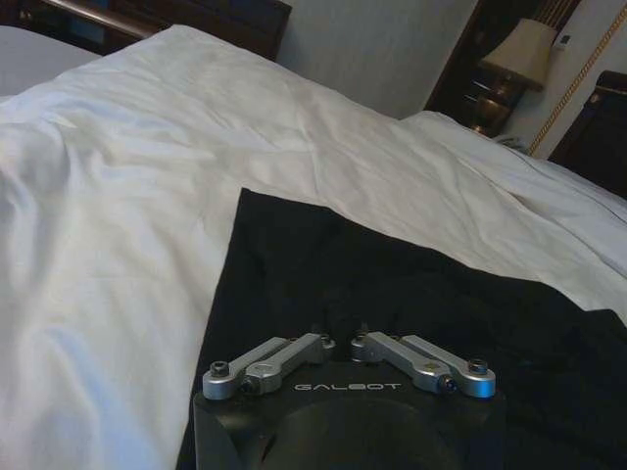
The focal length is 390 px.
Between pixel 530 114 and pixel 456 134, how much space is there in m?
1.389

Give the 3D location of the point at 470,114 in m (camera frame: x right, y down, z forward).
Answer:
(1.362, -1.104, 3.388)

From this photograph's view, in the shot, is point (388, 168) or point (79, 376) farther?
point (388, 168)

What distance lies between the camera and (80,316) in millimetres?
223

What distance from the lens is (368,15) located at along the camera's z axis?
3.284 metres

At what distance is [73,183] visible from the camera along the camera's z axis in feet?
1.135

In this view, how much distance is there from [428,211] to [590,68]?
7.404ft

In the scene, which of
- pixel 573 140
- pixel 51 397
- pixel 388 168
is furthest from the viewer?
pixel 573 140

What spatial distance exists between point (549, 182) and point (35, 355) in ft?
3.960

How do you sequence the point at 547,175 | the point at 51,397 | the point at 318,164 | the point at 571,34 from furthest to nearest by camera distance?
1. the point at 571,34
2. the point at 547,175
3. the point at 318,164
4. the point at 51,397

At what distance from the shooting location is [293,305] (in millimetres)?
283

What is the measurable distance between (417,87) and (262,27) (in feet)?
5.419

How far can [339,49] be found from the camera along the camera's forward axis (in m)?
3.386

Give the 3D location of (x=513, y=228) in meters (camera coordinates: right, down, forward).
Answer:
(0.393, -0.022, 0.766)

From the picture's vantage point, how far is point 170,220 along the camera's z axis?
1.078ft

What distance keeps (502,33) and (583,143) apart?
63.45 inches

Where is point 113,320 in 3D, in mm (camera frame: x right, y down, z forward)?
(-120, 48, 228)

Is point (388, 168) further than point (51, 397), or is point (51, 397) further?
point (388, 168)

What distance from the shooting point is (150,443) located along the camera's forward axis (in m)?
0.180

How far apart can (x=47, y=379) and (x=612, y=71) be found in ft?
8.675

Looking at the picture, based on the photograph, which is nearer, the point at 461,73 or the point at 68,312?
the point at 68,312

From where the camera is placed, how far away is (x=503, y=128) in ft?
8.901

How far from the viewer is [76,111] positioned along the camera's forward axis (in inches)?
18.15
